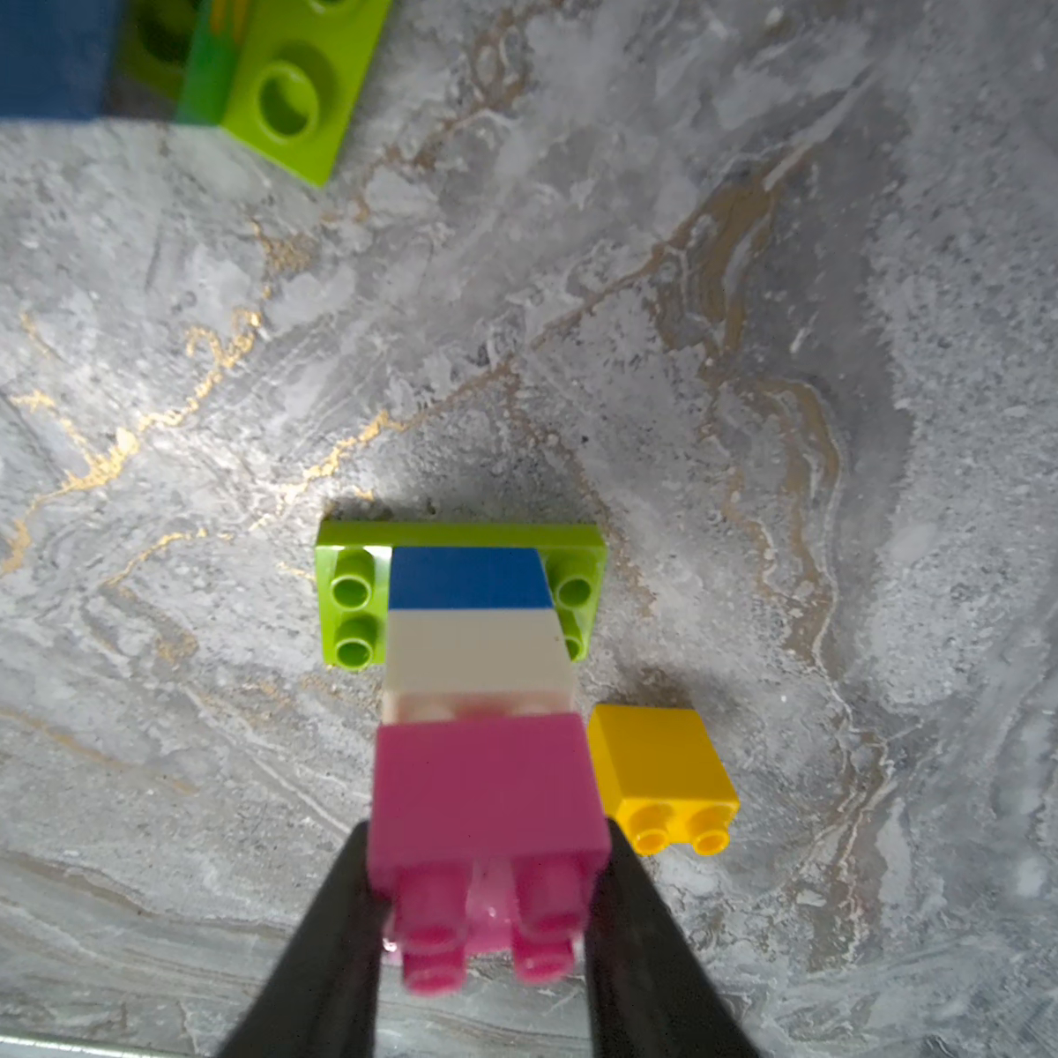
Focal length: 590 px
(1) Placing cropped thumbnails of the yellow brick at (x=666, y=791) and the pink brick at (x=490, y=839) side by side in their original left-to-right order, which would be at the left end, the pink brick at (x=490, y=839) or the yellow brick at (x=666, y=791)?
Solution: the pink brick
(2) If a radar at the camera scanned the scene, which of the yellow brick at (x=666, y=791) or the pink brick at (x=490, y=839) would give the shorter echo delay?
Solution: the pink brick
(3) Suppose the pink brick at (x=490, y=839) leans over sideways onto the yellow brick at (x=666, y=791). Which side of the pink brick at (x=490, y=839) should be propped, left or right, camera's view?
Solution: right
